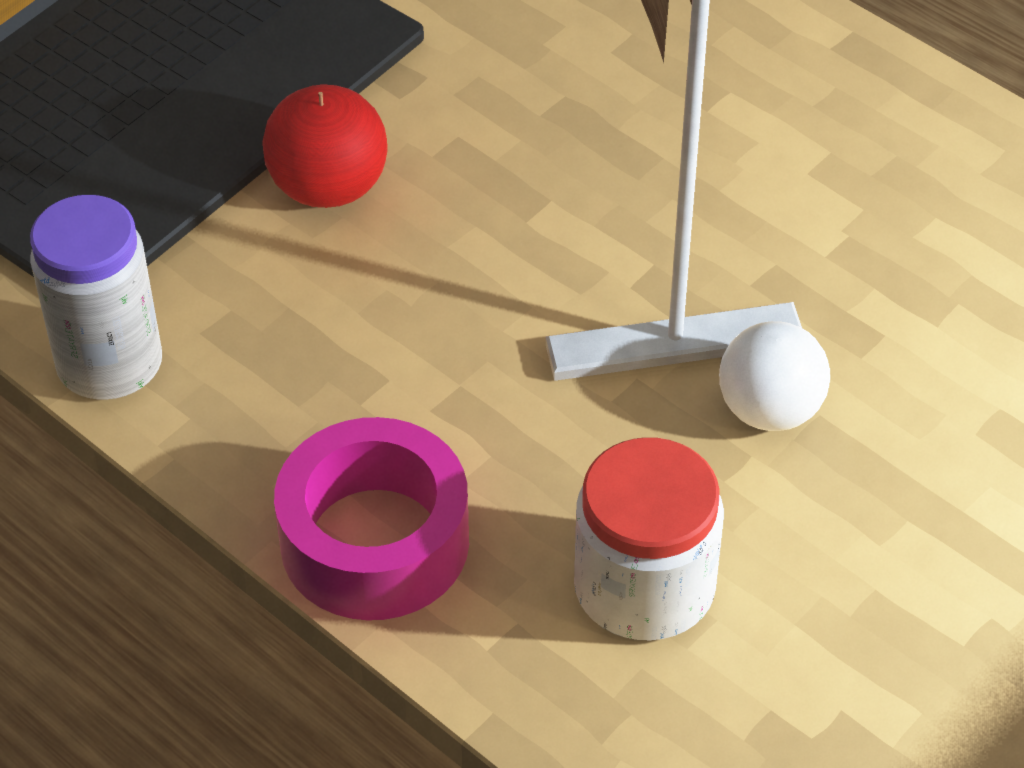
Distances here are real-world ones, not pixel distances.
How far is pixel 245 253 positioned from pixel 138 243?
0.478 feet

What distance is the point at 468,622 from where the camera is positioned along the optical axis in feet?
4.542

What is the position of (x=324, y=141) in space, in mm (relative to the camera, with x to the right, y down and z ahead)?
(-120, -155, 1536)

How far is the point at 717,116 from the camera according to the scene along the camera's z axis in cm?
164.6

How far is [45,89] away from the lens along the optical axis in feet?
5.401

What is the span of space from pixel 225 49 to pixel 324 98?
0.151 meters

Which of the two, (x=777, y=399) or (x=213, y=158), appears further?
(x=213, y=158)

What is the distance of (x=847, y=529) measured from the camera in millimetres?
1425

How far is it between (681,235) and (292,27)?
0.397m

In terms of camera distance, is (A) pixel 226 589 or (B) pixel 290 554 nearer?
(B) pixel 290 554

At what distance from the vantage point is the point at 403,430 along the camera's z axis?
1413 mm

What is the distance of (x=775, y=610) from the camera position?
138.9 centimetres

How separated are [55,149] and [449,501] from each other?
16.53 inches

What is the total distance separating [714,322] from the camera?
1.512 m

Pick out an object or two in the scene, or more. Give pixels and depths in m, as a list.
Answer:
- jar [95,296]: 1.409 m
- ball [774,376]: 1.423 m

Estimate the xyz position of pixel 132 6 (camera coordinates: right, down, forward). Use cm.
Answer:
(-26.8, -26.7, 169.9)

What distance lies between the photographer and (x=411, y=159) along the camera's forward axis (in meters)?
1.621

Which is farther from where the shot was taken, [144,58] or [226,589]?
[226,589]
